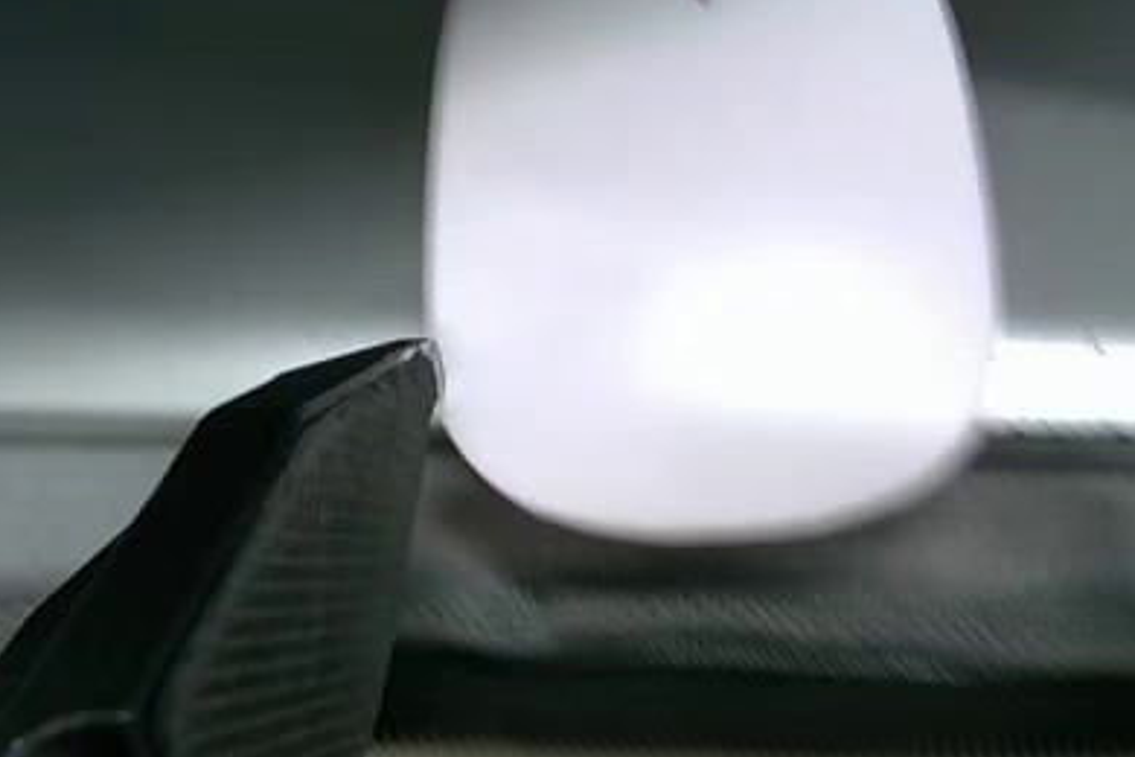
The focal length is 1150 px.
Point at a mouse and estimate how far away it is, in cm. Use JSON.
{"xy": [702, 184], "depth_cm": 10.8}
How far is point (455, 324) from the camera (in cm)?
10.1
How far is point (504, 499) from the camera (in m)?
0.112
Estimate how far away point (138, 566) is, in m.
0.063
